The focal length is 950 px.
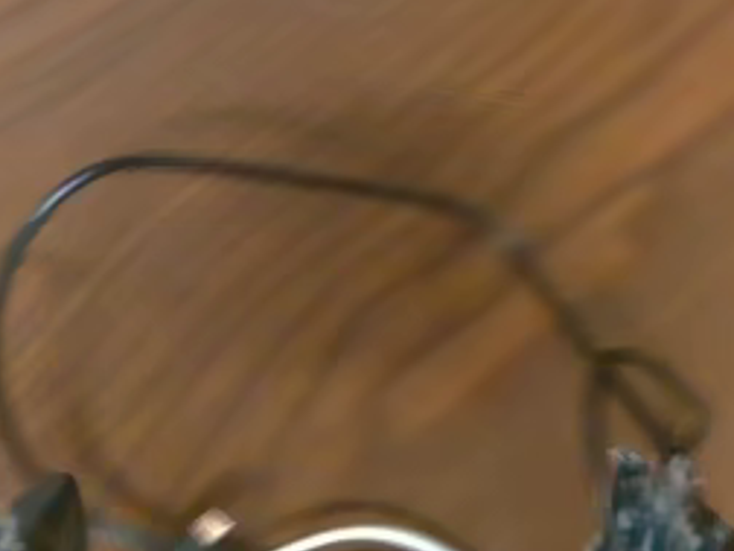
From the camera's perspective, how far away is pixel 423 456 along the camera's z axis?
11.78 inches

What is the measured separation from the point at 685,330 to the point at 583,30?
12.2 cm

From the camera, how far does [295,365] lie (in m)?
0.32

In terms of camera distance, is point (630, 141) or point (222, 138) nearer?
point (630, 141)

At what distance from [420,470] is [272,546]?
51 millimetres

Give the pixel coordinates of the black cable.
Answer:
(222, 161)

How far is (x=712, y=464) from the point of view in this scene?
0.29 metres

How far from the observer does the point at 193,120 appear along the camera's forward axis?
0.36 m

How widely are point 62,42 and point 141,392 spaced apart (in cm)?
16.5

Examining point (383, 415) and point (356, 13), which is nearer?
point (383, 415)

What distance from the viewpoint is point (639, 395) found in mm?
297

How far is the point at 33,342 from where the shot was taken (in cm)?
33.7

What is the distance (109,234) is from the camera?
35.0 centimetres

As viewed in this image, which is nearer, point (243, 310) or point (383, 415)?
point (383, 415)

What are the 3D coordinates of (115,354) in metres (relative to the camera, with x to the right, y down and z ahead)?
(-0.088, 0.027, 0.329)

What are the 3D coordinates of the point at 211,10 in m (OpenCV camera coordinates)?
(-0.065, -0.110, 0.387)

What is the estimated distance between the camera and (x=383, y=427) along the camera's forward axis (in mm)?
305

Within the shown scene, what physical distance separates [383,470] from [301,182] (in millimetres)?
110
